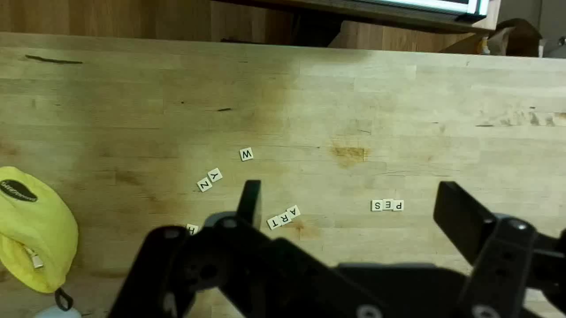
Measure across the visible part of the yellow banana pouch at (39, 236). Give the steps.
Physical size ≈ 17.3 cm
Endpoints: (39, 180), (39, 291)
Apparent size = 291 - 180 = 111 px
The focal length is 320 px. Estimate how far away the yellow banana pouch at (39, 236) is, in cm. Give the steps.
Distance = focal length · physical size / apparent size = 320 · 17.3 / 111 = 49.9 cm
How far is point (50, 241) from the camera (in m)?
0.472
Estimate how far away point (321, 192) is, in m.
0.554
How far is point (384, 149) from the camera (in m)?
0.552
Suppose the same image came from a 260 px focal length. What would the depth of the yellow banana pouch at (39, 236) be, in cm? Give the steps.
Distance = focal length · physical size / apparent size = 260 · 17.3 / 111 = 40.5 cm
